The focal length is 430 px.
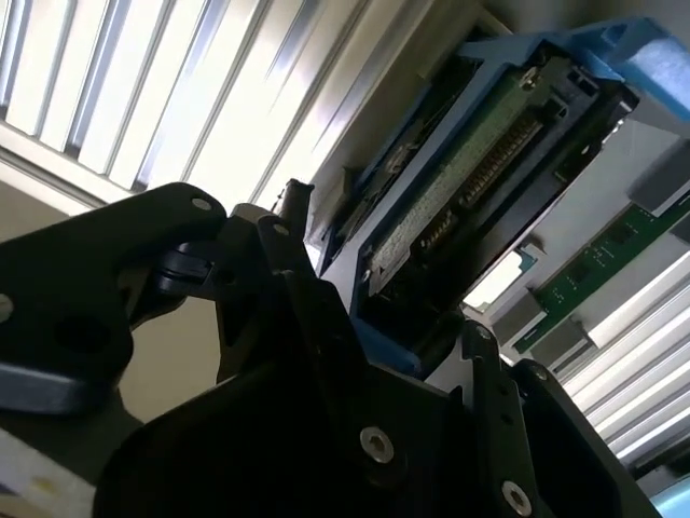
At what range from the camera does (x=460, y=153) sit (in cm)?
10.3

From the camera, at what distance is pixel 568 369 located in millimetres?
272

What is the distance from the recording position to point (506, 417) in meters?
0.083

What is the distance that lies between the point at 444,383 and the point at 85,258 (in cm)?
7.9

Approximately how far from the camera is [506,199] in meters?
0.088

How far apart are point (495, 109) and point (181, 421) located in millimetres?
90

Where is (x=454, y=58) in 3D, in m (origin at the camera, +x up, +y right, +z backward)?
(0.091, 0.049, -0.190)

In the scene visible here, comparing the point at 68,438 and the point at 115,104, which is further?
the point at 115,104

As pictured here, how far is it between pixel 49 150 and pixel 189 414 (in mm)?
247

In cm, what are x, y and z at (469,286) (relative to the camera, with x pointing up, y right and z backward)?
(-0.5, 2.9, -9.8)

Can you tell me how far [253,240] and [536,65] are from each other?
0.074 metres

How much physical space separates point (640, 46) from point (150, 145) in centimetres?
23.6

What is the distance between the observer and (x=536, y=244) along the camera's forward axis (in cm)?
25.3

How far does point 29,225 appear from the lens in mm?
266

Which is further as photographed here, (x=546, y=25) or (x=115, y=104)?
(x=115, y=104)

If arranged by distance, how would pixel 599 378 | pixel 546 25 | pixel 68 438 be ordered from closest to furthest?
pixel 68 438 → pixel 546 25 → pixel 599 378

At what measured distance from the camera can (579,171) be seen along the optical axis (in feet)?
0.273

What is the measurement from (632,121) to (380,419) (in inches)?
9.00

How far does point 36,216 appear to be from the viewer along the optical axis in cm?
26.3

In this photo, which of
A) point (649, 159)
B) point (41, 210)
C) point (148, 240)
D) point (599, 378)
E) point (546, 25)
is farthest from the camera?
point (599, 378)

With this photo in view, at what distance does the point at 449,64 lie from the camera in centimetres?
19.4

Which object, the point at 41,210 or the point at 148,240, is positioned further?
the point at 41,210

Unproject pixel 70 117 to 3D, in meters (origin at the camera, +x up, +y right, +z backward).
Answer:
(0.080, -0.151, -0.232)
